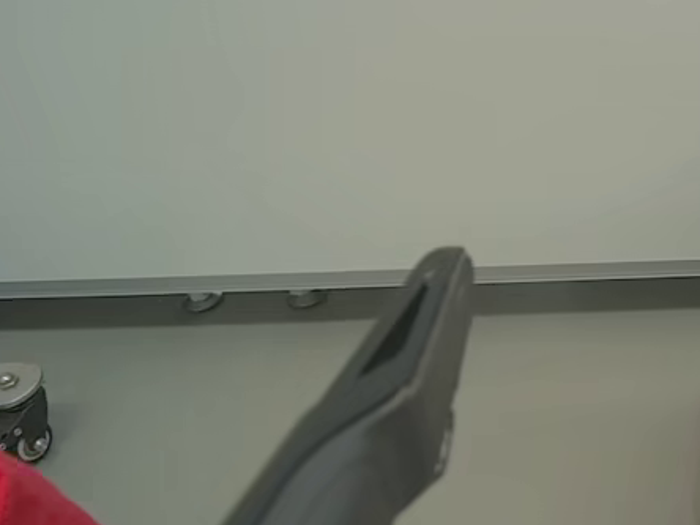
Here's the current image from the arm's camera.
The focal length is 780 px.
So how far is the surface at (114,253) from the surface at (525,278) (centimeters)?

About 37.1 centimeters apart.

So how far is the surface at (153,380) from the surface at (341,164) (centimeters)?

About 28.8 centimeters apart.

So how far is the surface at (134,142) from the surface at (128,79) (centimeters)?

About 5.8 centimeters apart.

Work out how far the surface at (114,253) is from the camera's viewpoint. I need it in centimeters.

About 79.0 centimeters.

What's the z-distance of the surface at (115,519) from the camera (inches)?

The depth is 27.5 inches.

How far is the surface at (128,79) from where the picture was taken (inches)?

Somewhere near 26.2 inches.

